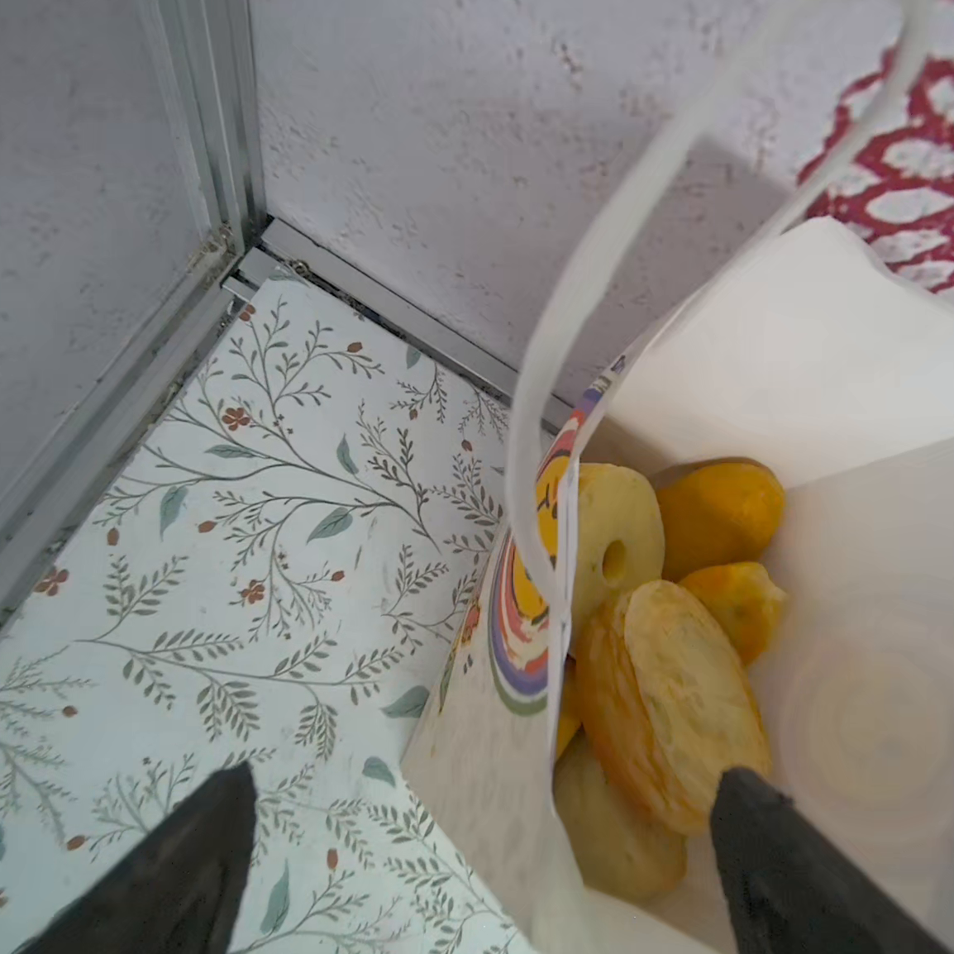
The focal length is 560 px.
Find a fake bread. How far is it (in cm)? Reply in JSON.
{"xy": [670, 716], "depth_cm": 20.3}
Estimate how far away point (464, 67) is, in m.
0.273
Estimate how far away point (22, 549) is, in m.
0.328
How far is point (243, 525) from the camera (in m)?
0.350
